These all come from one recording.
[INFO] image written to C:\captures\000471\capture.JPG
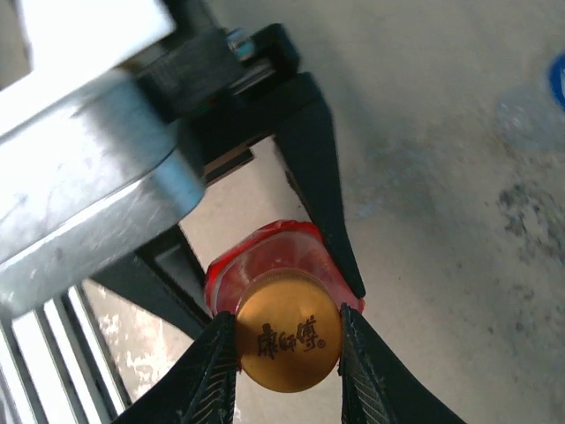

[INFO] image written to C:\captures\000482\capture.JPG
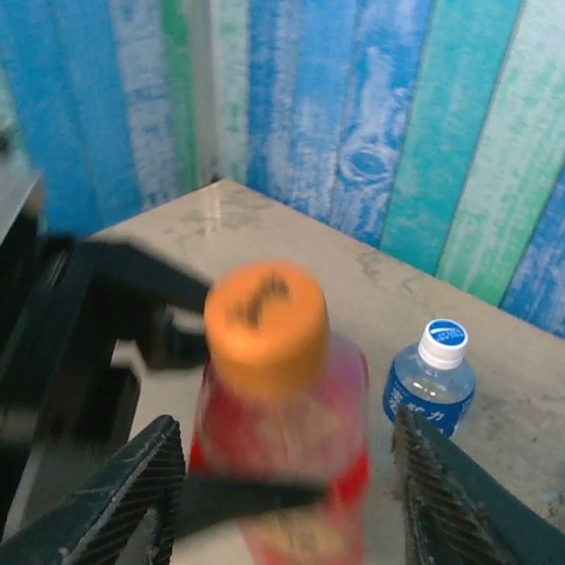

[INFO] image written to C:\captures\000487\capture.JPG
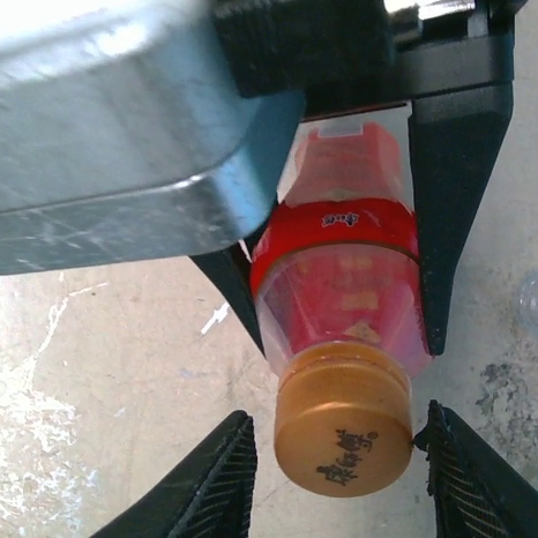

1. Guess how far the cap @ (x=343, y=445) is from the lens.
roughly 9.2 centimeters
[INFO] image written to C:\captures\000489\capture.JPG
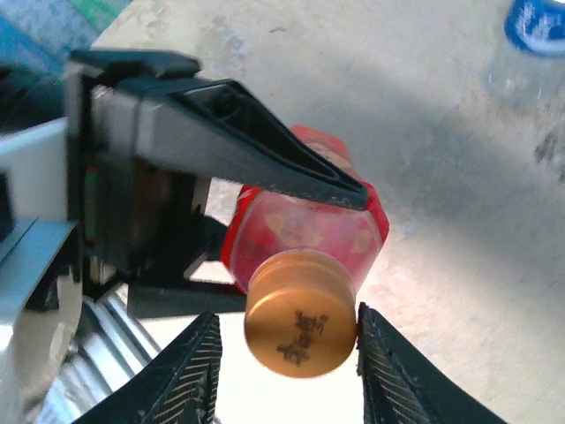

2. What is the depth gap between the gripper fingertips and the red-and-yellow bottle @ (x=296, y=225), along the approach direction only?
roughly 3.1 centimeters
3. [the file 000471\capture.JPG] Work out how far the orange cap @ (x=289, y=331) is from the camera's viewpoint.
roughly 9.0 centimeters
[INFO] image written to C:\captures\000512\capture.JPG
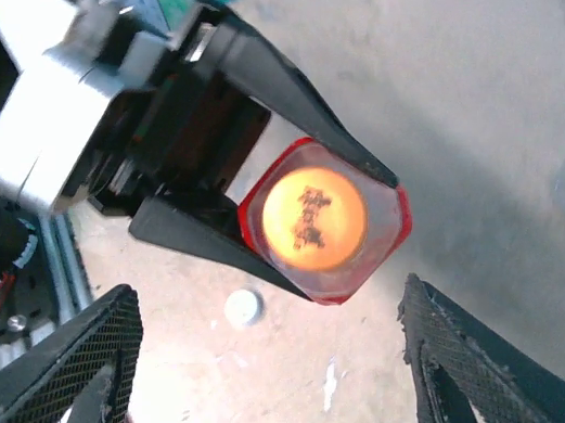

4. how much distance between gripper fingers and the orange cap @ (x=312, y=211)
roughly 2.9 centimeters
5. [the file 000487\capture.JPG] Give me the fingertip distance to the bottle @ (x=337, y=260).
roughly 4.6 centimeters
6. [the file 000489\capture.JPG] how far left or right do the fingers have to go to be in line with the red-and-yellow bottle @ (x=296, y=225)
right: 0.3 centimeters
